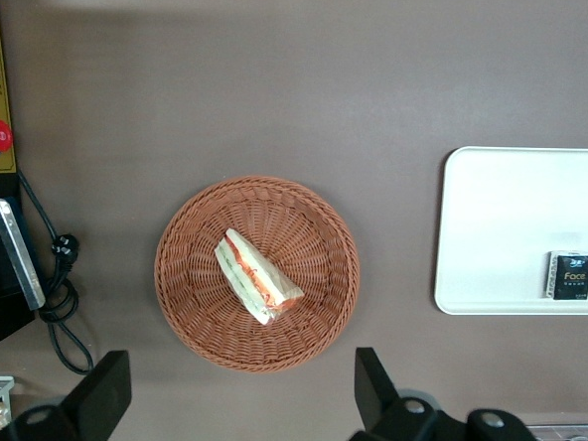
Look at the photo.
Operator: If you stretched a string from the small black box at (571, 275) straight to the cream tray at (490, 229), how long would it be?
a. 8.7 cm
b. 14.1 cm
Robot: b
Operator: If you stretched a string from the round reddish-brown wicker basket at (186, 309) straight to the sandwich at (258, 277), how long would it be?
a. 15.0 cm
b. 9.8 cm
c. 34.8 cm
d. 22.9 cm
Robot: a
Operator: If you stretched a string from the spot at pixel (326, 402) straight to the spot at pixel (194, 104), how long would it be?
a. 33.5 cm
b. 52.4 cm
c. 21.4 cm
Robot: b
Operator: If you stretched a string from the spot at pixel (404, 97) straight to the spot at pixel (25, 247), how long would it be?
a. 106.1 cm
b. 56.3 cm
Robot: b
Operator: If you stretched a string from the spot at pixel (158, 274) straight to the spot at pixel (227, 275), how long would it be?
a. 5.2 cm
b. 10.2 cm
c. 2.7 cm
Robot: b
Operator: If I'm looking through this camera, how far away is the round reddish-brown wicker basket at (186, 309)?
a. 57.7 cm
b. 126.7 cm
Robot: a
